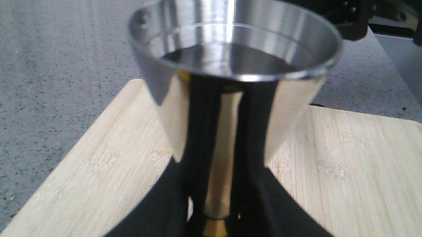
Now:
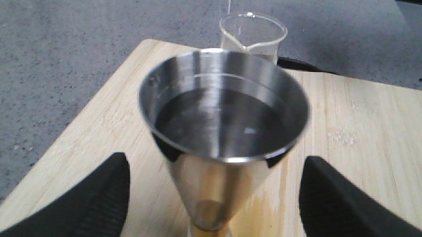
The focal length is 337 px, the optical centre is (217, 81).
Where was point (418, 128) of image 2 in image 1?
[407, 157]
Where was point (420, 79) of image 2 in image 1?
[403, 108]
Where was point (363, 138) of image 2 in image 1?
[353, 169]
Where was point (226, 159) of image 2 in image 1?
moved
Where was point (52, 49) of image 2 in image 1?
[37, 93]
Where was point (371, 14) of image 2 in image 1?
[352, 46]
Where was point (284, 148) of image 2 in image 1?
moved
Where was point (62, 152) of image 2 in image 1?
[45, 200]
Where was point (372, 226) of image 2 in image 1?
on the gripper
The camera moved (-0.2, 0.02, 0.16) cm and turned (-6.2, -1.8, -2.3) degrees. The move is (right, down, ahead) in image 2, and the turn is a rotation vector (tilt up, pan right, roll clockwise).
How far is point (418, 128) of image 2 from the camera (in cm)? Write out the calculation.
Match in image 1: (407, 157)
Lens distortion: small
Without the rotation = (407, 157) rotated by (6.2, 1.8, 2.3) degrees = (415, 128)
Parallax in x = 415 - 418 = -3 px, too small to triangulate
Depth by eye ≈ 26.4 cm
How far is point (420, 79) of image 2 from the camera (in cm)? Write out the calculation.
Match in image 1: (403, 108)
Lens distortion: small
Without the rotation = (403, 108) rotated by (6.2, 1.8, 2.3) degrees = (416, 79)
Parallax in x = 416 - 420 = -4 px, too small to triangulate
Depth by eye ≈ 35.7 cm
